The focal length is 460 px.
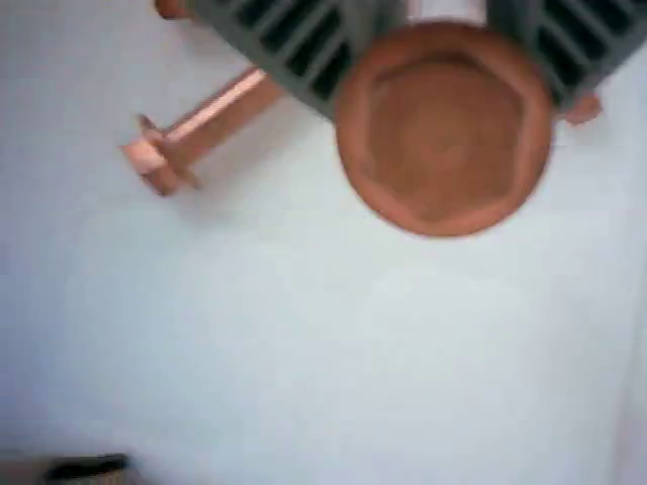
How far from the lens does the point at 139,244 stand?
0.771ft

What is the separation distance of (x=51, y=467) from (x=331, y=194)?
212 millimetres

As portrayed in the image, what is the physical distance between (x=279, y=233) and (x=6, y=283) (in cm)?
14.7

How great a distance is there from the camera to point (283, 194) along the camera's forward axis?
232 millimetres

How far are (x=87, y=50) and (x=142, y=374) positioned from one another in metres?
0.168

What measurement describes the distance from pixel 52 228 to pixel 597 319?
11.33 inches

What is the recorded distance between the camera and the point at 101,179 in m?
0.235

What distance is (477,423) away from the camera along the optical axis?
0.246 meters

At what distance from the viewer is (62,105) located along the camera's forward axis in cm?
23.1

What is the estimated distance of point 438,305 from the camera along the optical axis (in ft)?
0.784

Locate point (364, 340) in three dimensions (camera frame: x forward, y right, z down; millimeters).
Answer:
(241, 22, 52)

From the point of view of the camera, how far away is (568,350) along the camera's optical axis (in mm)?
242

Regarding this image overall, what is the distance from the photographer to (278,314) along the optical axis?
0.239 m

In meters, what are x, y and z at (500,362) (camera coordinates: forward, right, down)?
(0.242, 0.094, 0.064)

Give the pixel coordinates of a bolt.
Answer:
(446, 129)
